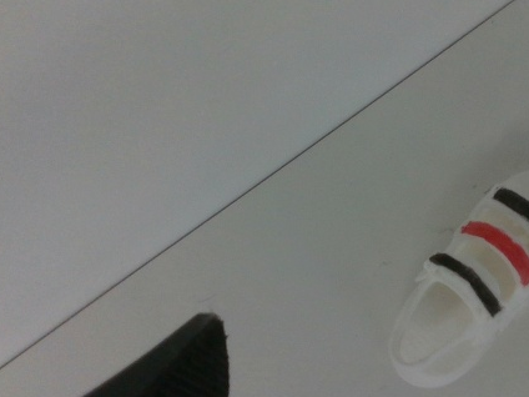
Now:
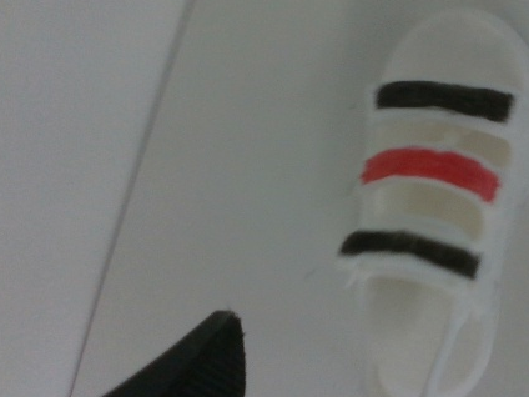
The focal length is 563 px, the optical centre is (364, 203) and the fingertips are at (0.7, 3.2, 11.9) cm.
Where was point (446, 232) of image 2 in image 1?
[492, 284]
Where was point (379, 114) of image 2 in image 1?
[492, 201]
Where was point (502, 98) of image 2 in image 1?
out of view
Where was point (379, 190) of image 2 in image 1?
[467, 240]
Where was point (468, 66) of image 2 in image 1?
out of view
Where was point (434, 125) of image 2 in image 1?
[518, 227]
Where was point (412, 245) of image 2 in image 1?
[472, 278]
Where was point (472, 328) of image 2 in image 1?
[466, 349]
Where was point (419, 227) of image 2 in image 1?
[480, 272]
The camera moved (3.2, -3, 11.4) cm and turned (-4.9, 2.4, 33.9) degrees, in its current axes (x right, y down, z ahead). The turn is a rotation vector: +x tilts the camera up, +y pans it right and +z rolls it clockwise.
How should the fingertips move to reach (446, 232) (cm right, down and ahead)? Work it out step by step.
Same point in image 1: (492, 284)
Lens distortion: small
Without the rotation = (492, 284) rotated by (4.9, -2.4, -33.9) degrees = (478, 160)
Disparity in y = 160 - 232 = -72 px
Pixels from centre = 160 - 203 = -43 px
Depth = (focal length × move down - pixels from centre × move ahead) / disparity = (563 × (-3) - (-43) × 11.4) / (-72) = (-1689 - (-490.2)) / (-72) = -1198.8 / (-72) = 16.6 cm
Right of the camera = (x - centre x) × depth / focal length = (446 - 364) × 16.6 / 563 = 2.4 cm
Down from the camera = (y - centre y) × depth / focal length = (232 - 203) × 16.6 / 563 = 0.9 cm
Offset = (right, down, depth) - fingertips = (2.4, 0.9, 16.6) - (0.7, 3.2, 11.9) = (1.7, -2.3, 4.7) cm
Is that point where the fingertips would close? no
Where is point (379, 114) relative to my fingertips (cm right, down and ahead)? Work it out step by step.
Same point in image 1: (492, 201)
Lens distortion: small
Without the rotation = (492, 201) rotated by (4.9, -2.4, -33.9) degrees = (433, 91)
Disparity in x = 433 - 379 = 54 px
Pixels from centre = 433 - 364 = 69 px
Depth = (focal length × move right - pixels from centre × move ahead) / disparity = (563 × 3.2 - 69 × 11.4) / 54 = (1801.6 - 786.6) / 54 = 1015 / 54 = 18.8 cm
Right of the camera = (x - centre x) × depth / focal length = (379 - 364) × 18.8 / 563 = 0.5 cm
Down from the camera = (y - centre y) × depth / focal length = (114 - 203) × 18.8 / 563 = -3.0 cm
Offset = (right, down, depth) - fingertips = (0.5, -3.0, 18.8) - (0.7, 3.2, 11.9) = (-0.2, -6.2, 6.9) cm
Is that point where the fingertips would close? no
